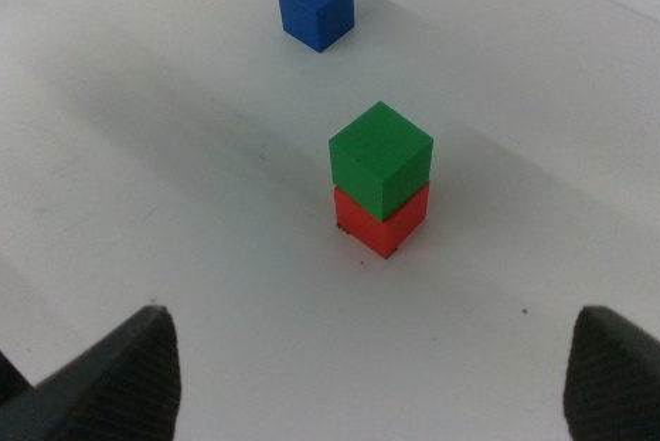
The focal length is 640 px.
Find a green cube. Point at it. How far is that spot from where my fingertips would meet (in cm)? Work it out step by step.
Where the fingertips would meet: pixel (374, 355), depth ≈ 11.9 cm
Green cube: pixel (381, 149), depth ≈ 40.1 cm
Forward = object depth - fingertip depth = 40.1 - 11.9 = 28.2 cm
Right of the fingertips ≈ 2.0 cm
Down from the fingertips ≈ -5.3 cm
Distance = √(forward² + right² + down²) = √(28.2² + 2.0² + (-5.3)²) = 28.8 cm
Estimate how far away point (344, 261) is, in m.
0.477
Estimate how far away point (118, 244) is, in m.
0.493
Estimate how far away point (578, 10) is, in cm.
62.2
